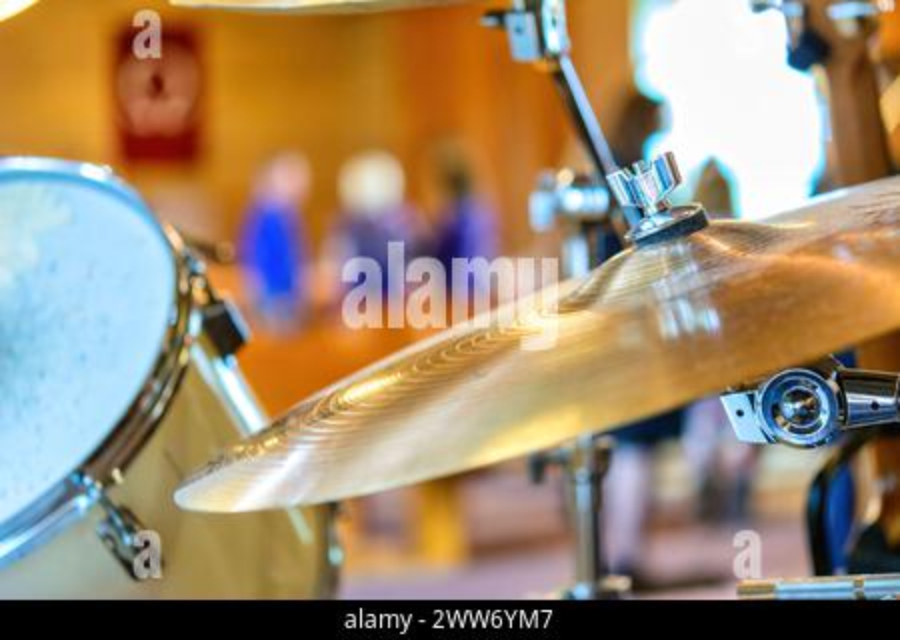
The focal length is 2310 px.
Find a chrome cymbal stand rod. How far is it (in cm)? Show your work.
Pixel: (585, 515)
Endpoints: (575, 441), (599, 599)
Span in pixels = √((599 − 575)² + (599 − 441)²) = 160 px
Real span ≈ 11.2 cm
Distance from the camera = focal length × real span ÷ span in pixels = 2310 × 11.2 ÷ 160 = 161.7 cm
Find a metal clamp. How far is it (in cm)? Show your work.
Pixel: (655, 201)
Endpoints: (627, 169), (683, 235)
Span in pixels = √((683 − 627)² + (235 − 169)²) = 87 px
Real span ≈ 4.8 cm
Distance from the camera = focal length × real span ÷ span in pixels = 2310 × 4.8 ÷ 87 = 127.4 cm
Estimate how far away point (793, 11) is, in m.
1.60
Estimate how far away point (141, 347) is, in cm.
148.1
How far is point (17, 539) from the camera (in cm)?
142.5
